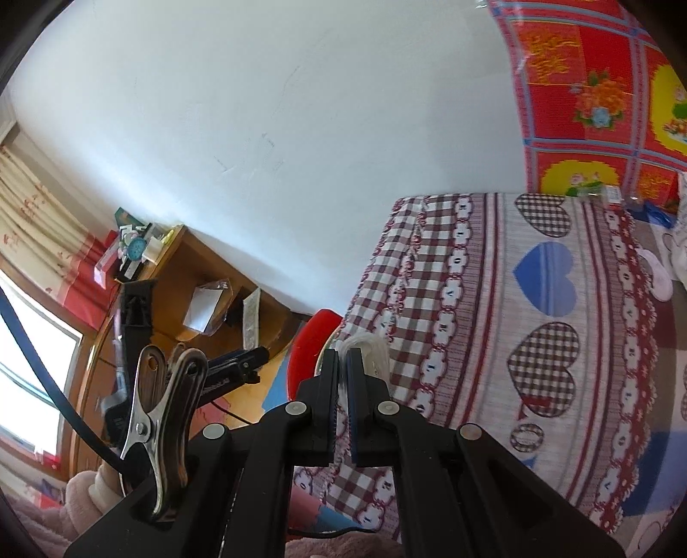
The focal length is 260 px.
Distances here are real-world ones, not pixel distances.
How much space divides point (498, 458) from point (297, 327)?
1375mm

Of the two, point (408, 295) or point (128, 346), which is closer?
point (128, 346)

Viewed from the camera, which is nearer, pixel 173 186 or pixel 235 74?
pixel 235 74

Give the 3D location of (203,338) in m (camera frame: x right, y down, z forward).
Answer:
(-0.796, 0.284, 1.324)

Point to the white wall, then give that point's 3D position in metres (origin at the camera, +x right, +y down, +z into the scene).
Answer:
(258, 107), at (-0.123, -0.256, 0.298)

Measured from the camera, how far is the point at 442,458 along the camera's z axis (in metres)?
0.060

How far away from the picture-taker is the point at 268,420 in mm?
71

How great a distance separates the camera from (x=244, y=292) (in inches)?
45.08

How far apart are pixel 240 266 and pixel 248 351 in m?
0.793

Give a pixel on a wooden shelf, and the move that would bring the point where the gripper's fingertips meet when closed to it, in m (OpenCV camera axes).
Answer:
(180,301), offset (-0.851, 0.032, 1.060)

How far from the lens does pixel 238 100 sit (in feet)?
0.955

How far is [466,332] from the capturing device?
22.4 cm

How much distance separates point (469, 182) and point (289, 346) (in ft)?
4.081

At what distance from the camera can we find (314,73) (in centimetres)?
23.0

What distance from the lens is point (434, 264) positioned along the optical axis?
28.1 centimetres

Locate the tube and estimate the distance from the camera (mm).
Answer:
(252, 318), 308 mm

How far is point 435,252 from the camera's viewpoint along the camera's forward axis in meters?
0.289

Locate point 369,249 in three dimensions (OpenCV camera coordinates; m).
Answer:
(0.050, -0.078, 0.538)

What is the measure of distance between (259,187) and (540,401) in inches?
21.19

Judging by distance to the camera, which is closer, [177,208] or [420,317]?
[420,317]
